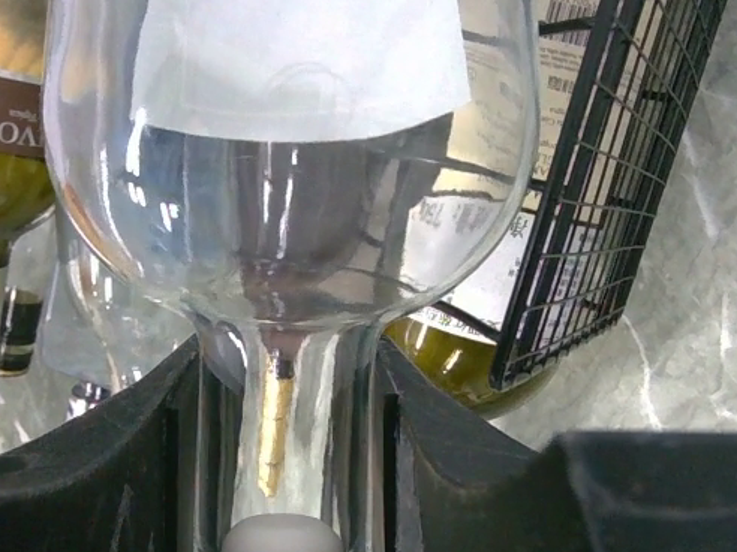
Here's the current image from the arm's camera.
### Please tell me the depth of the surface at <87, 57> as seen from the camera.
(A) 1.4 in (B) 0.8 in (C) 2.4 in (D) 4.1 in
(D) 4.1 in

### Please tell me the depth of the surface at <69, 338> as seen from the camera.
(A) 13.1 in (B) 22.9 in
(A) 13.1 in

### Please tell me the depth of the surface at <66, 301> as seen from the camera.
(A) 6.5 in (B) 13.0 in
(B) 13.0 in

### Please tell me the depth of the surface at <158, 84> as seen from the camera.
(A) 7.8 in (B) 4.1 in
(B) 4.1 in

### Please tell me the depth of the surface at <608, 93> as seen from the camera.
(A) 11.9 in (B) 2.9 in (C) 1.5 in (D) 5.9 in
(D) 5.9 in

